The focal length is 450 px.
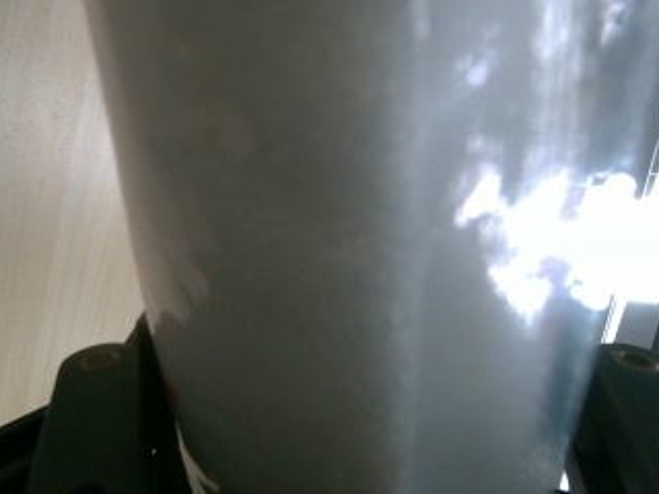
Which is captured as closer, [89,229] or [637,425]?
[637,425]

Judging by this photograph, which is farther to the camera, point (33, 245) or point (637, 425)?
point (33, 245)

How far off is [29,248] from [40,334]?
0.164 ft

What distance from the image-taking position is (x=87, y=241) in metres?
0.244

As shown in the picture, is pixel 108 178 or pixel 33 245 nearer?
pixel 33 245

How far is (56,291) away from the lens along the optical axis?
22.3cm

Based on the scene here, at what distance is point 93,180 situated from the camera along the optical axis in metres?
0.237

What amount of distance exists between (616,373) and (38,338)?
0.241 m

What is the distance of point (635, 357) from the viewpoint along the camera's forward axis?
76mm

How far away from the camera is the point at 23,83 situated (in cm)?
16.8

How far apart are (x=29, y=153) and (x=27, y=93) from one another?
2.5 centimetres

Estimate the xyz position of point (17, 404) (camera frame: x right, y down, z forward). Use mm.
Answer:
(-154, 78, 209)

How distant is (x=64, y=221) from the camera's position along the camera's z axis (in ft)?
0.711

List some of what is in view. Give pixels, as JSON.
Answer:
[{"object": "bag", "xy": [375, 248]}]

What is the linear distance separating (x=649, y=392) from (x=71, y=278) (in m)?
0.250

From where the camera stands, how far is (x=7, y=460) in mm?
62

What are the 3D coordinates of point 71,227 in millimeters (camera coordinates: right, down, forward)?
(-135, -10, 223)

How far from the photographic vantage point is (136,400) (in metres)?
0.062
